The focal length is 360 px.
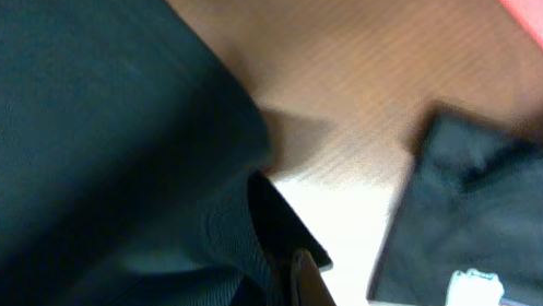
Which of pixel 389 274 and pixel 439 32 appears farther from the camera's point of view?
pixel 389 274

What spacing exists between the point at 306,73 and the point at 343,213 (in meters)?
0.082

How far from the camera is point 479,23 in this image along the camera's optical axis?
0.170 metres

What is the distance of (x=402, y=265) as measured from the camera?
0.206m

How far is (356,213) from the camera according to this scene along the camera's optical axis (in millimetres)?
202

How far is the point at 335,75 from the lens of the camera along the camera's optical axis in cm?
18.1

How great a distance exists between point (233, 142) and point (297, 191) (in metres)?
0.046

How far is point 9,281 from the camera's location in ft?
0.712

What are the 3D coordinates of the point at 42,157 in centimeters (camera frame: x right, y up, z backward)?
(-12.6, -0.3, -19.7)

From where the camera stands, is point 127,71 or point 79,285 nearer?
point 127,71

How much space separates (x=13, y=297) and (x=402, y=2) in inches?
10.97

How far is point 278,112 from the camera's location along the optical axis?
0.188 m

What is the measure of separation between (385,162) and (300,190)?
0.049 metres

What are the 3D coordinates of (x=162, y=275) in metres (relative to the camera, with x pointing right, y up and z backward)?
(-0.062, -0.071, -0.205)

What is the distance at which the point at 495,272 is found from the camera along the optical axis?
0.667ft

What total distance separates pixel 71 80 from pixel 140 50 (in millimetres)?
40

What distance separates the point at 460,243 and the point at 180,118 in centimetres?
17.2

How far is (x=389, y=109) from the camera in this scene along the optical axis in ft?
0.605

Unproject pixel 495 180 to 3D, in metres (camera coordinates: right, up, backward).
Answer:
(0.116, -0.014, -0.179)

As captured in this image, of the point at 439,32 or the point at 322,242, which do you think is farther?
the point at 322,242

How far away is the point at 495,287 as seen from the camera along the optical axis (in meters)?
0.205
